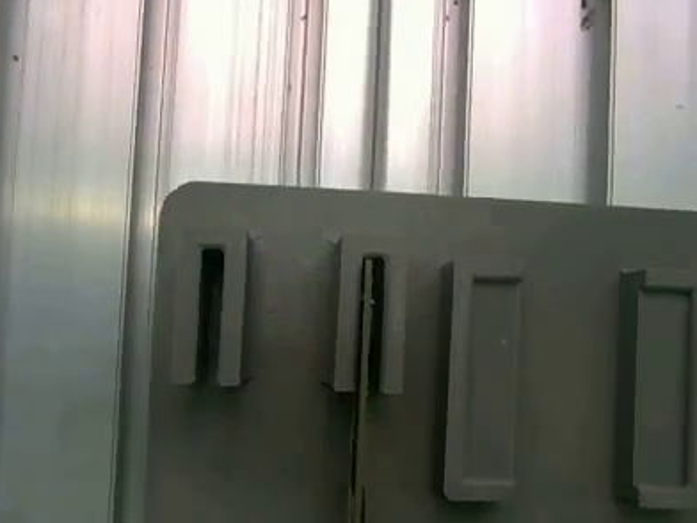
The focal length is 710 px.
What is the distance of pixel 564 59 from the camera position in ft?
0.66

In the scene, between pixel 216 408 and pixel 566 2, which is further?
pixel 566 2

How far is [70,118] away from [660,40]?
0.536 feet

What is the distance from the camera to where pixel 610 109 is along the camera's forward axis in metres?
0.20

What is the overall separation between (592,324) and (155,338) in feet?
0.37

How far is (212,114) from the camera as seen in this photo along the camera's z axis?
18.9 centimetres

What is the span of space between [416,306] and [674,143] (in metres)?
0.09

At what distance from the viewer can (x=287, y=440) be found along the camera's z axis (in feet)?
0.57

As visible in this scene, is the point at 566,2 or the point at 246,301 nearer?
the point at 246,301

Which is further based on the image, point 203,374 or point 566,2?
point 566,2

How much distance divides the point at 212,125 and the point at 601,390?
0.12 meters

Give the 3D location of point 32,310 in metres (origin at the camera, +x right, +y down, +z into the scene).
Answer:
(-0.083, 0.013, 0.180)

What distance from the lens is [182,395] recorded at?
174 millimetres

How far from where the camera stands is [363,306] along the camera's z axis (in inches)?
6.28

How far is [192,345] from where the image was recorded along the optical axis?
0.17 metres

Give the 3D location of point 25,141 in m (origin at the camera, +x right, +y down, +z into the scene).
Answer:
(-0.086, -0.032, 0.184)

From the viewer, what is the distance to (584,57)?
202 mm

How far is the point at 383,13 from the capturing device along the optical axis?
0.20 meters

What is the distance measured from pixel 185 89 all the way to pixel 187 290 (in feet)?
0.19

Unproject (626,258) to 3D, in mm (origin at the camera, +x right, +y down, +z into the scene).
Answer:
(71, 0, 187)

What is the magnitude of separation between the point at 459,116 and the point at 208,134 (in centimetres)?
6.8
